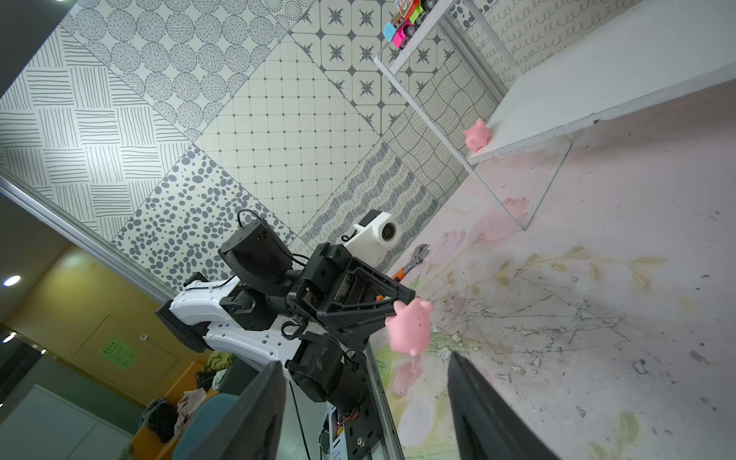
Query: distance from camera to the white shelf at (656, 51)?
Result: 0.23 metres
